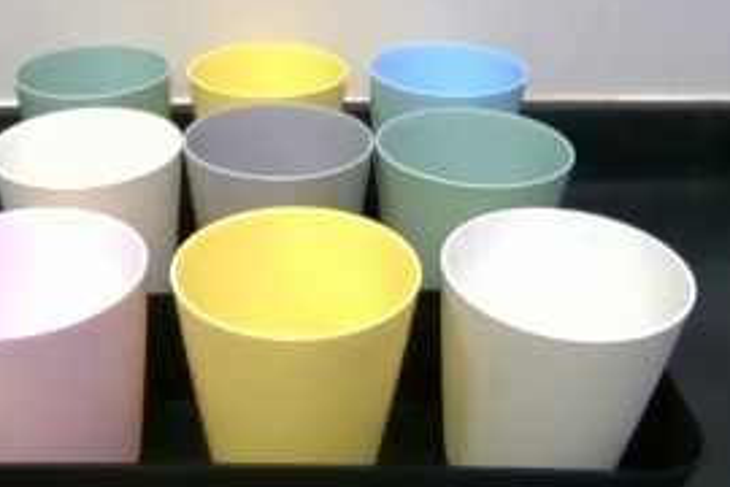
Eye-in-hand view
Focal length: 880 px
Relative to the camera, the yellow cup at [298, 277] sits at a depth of 30 centimetres.
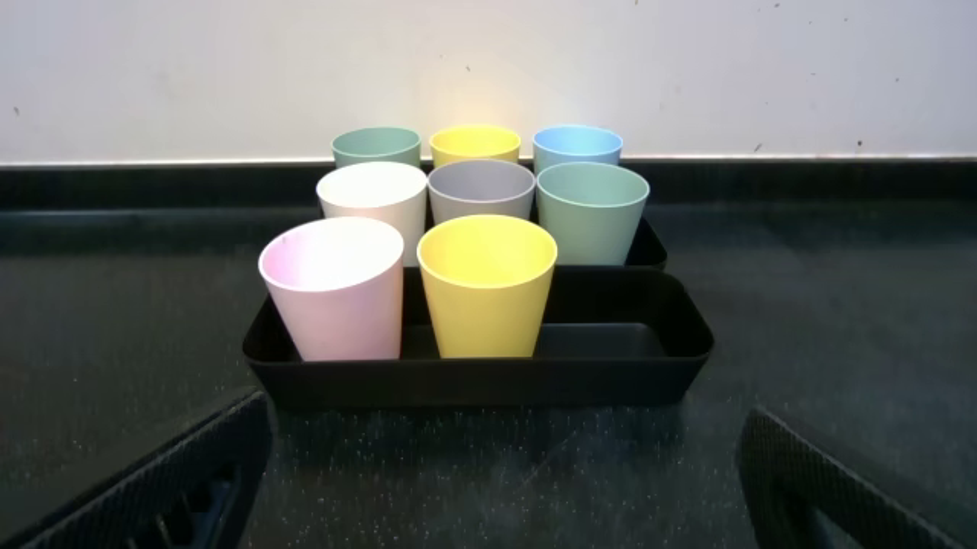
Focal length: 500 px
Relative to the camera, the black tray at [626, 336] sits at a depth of 34 centimetres.
